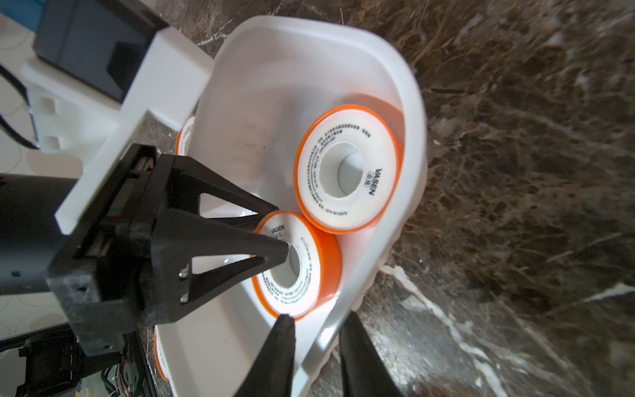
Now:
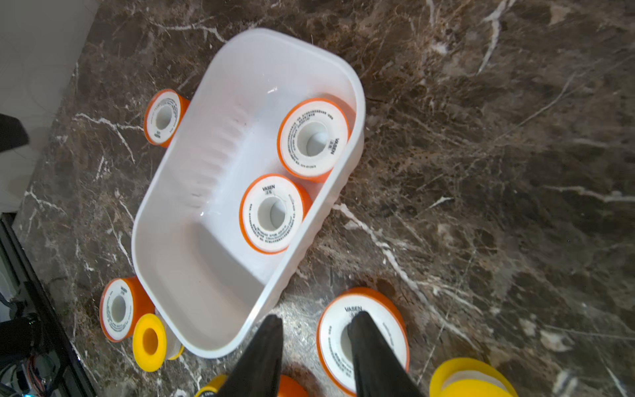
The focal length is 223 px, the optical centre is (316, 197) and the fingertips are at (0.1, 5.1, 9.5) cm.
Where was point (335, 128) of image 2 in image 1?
[374, 151]
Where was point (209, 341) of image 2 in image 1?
out of view
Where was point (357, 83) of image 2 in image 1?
[403, 74]
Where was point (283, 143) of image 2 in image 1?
[301, 176]
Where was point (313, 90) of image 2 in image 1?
[340, 91]
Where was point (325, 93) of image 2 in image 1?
[359, 94]
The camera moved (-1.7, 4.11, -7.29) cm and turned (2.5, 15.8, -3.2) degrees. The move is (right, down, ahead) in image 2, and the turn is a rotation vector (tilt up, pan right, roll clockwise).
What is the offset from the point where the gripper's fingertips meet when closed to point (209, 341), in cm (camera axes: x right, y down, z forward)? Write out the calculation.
Same point in image 1: out of view, so can't triangulate
Depth ≈ 18.6 cm
Right of the camera ≈ -9.0 cm
Down from the camera ≈ 11.3 cm
From the fingertips = (right, down, depth) − fingertips = (-9.0, 11.3, 18.6) − (0.1, 5.1, 9.5) = (-9.1, 6.2, 9.1) cm
Between the fingers? no
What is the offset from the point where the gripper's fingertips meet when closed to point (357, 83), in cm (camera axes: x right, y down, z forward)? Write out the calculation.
Same point in image 1: (403, 74)
Lens distortion: small, but non-square pixels can throw off triangulation
Depth ≈ 15.3 cm
Right of the camera ≈ 2.8 cm
Down from the camera ≈ -7.3 cm
From the fingertips = (right, down, depth) − fingertips = (2.8, -7.3, 15.3) − (0.1, 5.1, 9.5) = (2.7, -12.4, 5.8) cm
Between the fingers? no
